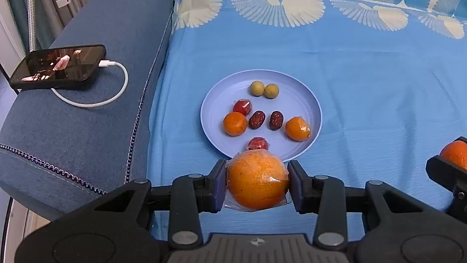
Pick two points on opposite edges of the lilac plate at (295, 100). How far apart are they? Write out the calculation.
Real span ≈ 20.2 cm
Opposite edges: (200, 109), (321, 119)
Span in pixels = sqrt((321 - 200)^2 + (119 - 109)^2) = 121 px
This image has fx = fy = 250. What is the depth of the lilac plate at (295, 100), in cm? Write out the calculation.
Depth = focal length * real span / span in pixels = 250 * 20.2 / 121 = 41.7 cm
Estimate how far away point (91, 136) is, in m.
0.24
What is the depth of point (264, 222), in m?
0.31
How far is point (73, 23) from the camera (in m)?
0.34
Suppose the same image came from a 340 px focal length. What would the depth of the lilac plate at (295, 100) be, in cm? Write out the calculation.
Depth = focal length * real span / span in pixels = 340 * 20.2 / 121 = 56.8 cm
